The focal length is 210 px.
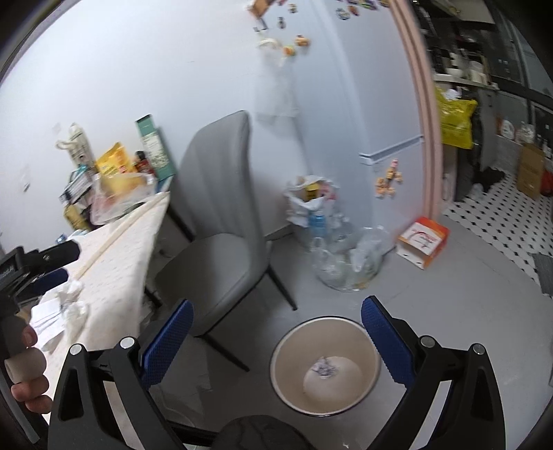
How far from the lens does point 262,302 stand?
3.629ft

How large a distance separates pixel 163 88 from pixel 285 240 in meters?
1.23

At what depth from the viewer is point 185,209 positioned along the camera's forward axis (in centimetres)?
111.5

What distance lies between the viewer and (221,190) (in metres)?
0.80

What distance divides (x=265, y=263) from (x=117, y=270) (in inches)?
19.14

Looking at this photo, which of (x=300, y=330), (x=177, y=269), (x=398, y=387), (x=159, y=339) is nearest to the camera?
(x=159, y=339)

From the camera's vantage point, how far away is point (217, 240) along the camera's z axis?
0.89 m

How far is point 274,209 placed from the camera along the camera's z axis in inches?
52.47

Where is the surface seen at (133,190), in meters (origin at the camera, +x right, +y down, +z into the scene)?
(-0.491, -0.159, 0.596)

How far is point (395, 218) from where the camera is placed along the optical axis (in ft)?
3.12

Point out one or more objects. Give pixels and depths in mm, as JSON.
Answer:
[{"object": "table", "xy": [118, 256], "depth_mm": 371}, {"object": "grey padded chair", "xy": [221, 222], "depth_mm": 897}, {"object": "white fridge", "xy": [363, 104], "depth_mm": 620}]

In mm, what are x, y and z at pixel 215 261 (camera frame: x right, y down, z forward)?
(-227, 89, 770)

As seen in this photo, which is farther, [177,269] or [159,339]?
[177,269]

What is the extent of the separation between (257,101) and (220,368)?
137.1 centimetres

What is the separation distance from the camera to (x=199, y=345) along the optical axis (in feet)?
3.22

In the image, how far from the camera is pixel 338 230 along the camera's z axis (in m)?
1.06

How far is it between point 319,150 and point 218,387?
127.0 centimetres

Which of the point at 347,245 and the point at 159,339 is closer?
the point at 159,339
